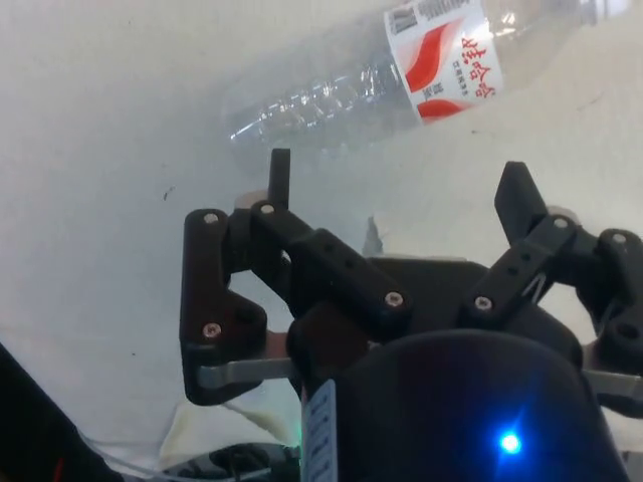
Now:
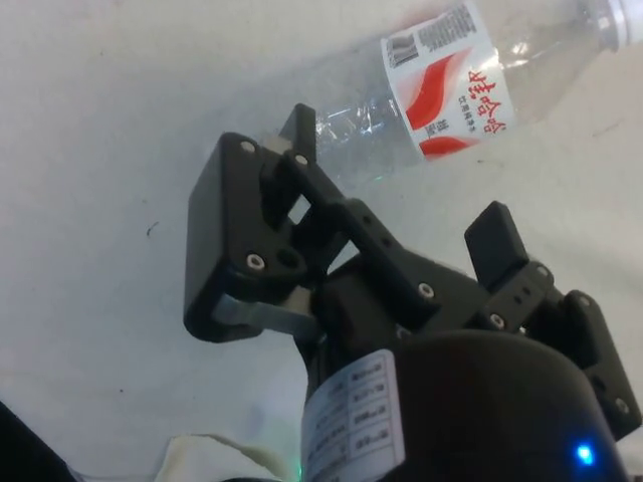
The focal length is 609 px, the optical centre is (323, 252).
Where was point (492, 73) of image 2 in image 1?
[483, 41]
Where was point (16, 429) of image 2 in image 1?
[31, 391]
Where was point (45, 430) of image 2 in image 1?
[59, 393]
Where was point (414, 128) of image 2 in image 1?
[412, 90]
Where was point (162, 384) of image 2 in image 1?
[171, 347]
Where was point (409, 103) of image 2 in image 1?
[408, 68]
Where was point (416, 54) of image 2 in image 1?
[415, 23]
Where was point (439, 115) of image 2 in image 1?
[435, 79]
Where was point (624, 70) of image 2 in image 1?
[606, 46]
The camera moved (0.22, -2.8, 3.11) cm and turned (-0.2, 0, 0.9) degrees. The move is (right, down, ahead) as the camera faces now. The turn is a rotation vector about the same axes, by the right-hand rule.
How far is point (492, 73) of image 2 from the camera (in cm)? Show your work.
In image 1: (483, 41)
Lens distortion: small
With the camera's turn undone = (483, 41) rotated by (0.2, 0, -0.9) degrees = (480, 36)
Parallax in y = 36 − 73 = -37 px
Pixels from centre = 36 − 252 = -216 px
Depth = (focal length × move down − pixels from centre × move ahead) ÷ parallax = (609 × (-2.8) − (-216) × 3.11) ÷ (-37) = (-1705.2 − (-671.76)) ÷ (-37) = -1033.44 ÷ (-37) = 27.9 cm
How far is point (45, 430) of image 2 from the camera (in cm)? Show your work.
In image 1: (59, 393)
Lens distortion: small
With the camera's turn undone = (59, 393) rotated by (0.2, 0, -0.9) degrees = (61, 395)
Parallax in y = 395 − 430 = -35 px
Pixels from centre = 395 − 252 = 143 px
Depth = (focal length × move down − pixels from centre × move ahead) ÷ parallax = (609 × (-2.8) − 143 × 3.11) ÷ (-35) = (-1705.2 − 444.73) ÷ (-35) = -2149.93 ÷ (-35) = 61.4 cm
